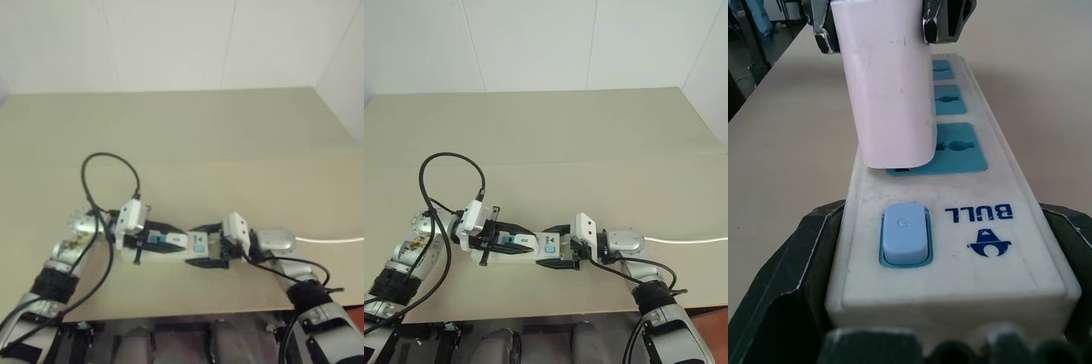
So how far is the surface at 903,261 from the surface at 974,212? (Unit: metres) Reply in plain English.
Around 0.024 m, point to point.
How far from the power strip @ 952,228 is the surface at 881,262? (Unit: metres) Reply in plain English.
Best guess: 0.020 m.
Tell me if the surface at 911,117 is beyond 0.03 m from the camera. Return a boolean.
True
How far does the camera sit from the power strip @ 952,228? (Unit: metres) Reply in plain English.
It's about 0.076 m away.
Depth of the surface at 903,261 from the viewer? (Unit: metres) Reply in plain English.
About 0.069 m from the camera.
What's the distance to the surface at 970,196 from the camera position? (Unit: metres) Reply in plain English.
Estimated at 0.084 m.
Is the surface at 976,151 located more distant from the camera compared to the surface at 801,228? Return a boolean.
True
